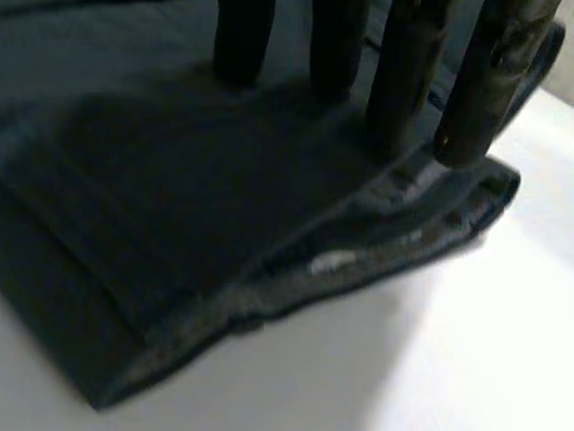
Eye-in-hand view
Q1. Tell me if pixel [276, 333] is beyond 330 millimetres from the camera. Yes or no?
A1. No

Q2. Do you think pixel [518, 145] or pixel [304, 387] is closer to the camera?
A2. Pixel [304, 387]

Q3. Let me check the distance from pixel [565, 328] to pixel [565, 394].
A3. 41 millimetres

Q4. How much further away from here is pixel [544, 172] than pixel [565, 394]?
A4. 185 millimetres

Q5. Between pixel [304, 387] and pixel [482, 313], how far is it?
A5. 86 millimetres

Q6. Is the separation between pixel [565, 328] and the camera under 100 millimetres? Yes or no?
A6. No

